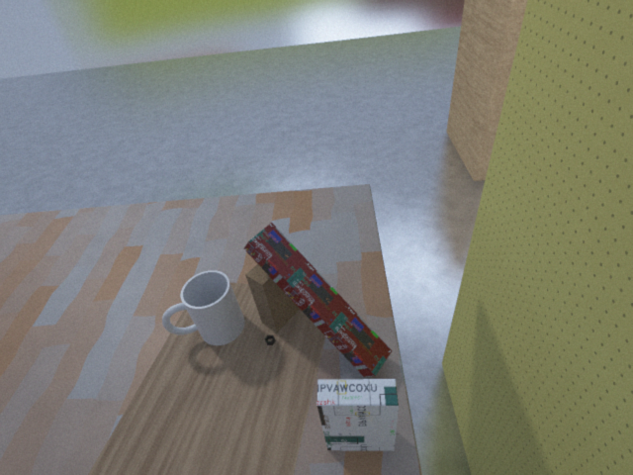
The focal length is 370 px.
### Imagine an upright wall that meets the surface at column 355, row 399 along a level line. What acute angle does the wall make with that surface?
About 89°.

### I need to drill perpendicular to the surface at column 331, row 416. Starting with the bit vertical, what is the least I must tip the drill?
About 90°.

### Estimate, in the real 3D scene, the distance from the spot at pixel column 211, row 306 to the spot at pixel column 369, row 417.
About 0.235 metres.

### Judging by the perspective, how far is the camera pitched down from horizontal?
About 42°.

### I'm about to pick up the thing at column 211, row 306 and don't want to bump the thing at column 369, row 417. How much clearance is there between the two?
About 0.181 metres.

